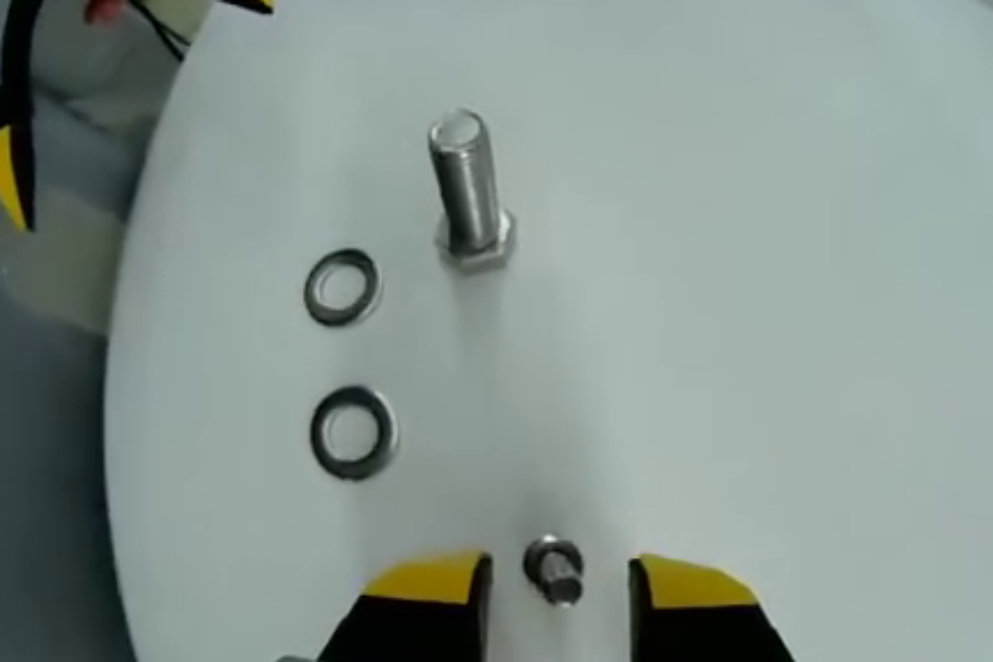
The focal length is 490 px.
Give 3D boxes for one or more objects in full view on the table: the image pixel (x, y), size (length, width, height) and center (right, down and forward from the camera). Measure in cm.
1. large silver bolt: [555, 566], [2.2, 1.9, 1.8], [1.9, 7.9, 14.8] cm
2. large silver bolt: [476, 233], [3.1, 2.3, 6.7], [-1.1, -4.5, 17.0] cm

